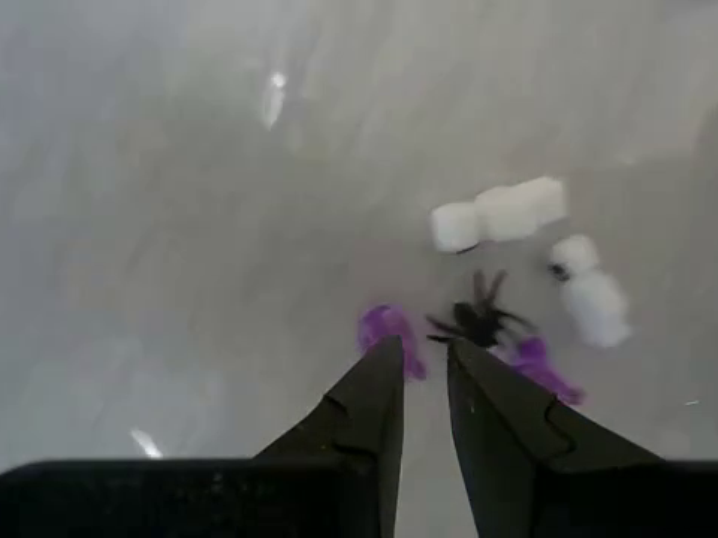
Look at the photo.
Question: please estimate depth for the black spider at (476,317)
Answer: About 5.4 inches

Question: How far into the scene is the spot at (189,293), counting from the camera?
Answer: About 4.4 inches

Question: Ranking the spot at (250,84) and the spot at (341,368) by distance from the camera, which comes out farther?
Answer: The spot at (341,368)

